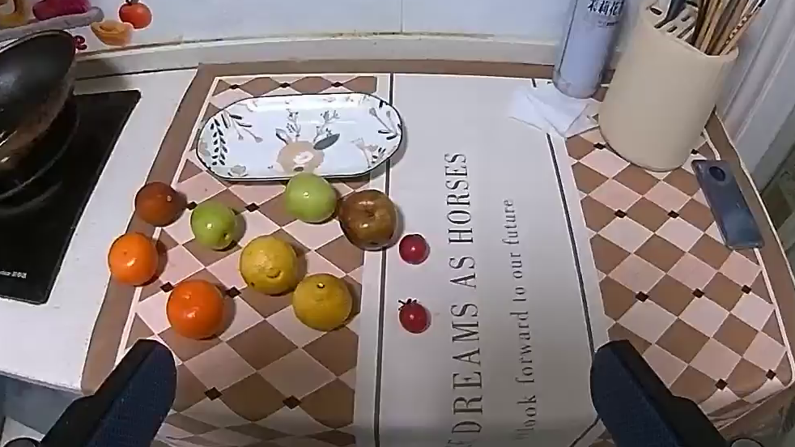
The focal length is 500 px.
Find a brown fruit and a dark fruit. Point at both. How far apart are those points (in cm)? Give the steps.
Brown fruit: pixel (366, 214), depth ≈ 53.4 cm
Dark fruit: pixel (415, 317), depth ≈ 50.0 cm
Difference across the image ≈ 11.5 cm
Depth difference = 53.4 - 50.0 = 3.4 cm
Total distance = sqrt(difference across the image^2 + depth difference^2) = sqrt(11.5^2 + 3.4^2) = 12.0 cm
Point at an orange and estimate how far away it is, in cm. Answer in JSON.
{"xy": [194, 306], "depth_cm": 48.1}
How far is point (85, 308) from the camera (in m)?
0.511
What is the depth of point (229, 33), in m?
0.757
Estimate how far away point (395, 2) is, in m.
0.711
